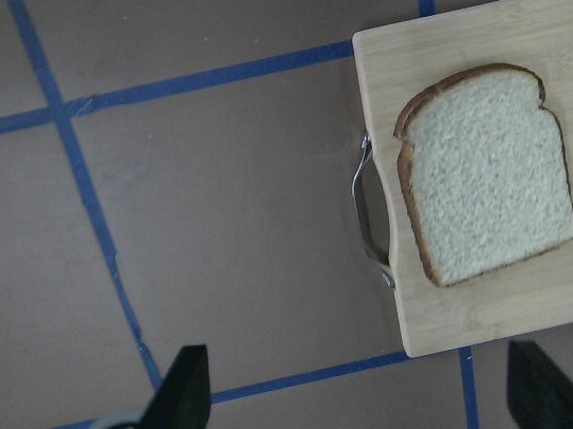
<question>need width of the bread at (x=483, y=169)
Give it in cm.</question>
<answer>10.5 centimeters</answer>
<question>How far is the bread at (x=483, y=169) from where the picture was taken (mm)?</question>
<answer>316 millimeters</answer>
